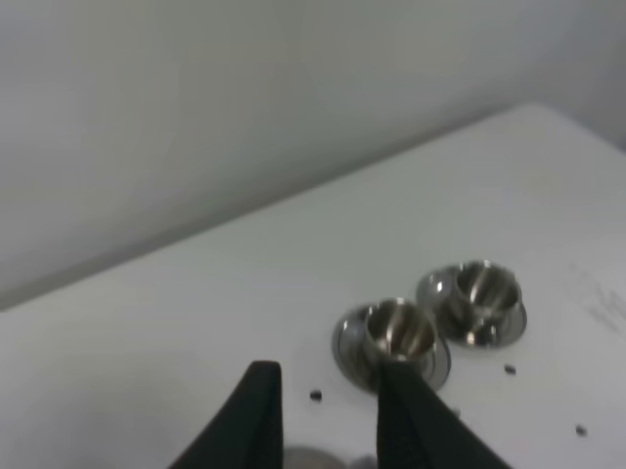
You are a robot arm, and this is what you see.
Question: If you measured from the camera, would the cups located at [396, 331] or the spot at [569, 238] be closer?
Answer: That's the cups located at [396, 331].

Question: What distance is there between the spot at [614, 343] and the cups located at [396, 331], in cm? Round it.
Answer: Somewhere around 18 centimetres.

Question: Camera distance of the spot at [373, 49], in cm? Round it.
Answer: 61 centimetres or so.

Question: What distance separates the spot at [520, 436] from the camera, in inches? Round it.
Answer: It's roughly 16 inches from the lens.

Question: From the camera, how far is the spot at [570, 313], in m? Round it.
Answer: Its depth is about 0.49 metres.

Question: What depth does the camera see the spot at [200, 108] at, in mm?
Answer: 547 millimetres.

